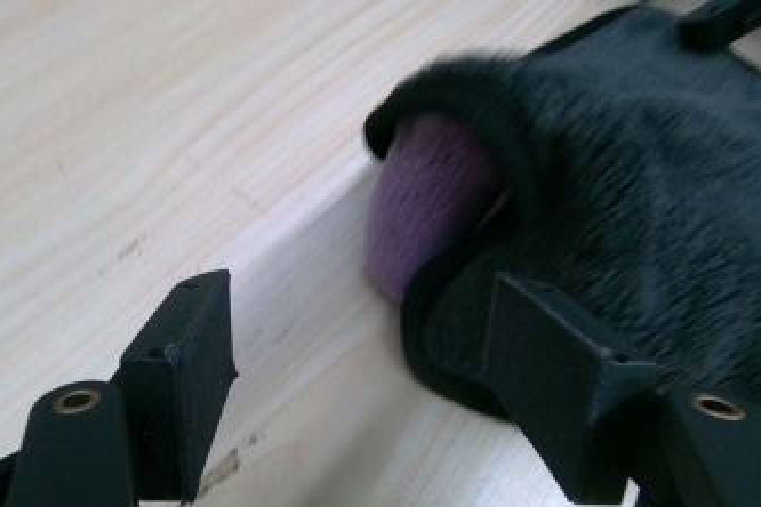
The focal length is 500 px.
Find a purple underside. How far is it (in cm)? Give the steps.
Location: (439, 190)
Edge pixels: (366, 249), (476, 139)
Apparent size = √((476 - 366)² + (249 - 139)²) = 156 px
Real size ≈ 5.0 cm
Depth = focal length × real size / apparent size = 500 × 5.0 / 156 = 16.0 cm
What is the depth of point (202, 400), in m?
0.08
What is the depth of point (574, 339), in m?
0.08
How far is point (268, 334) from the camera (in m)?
0.17
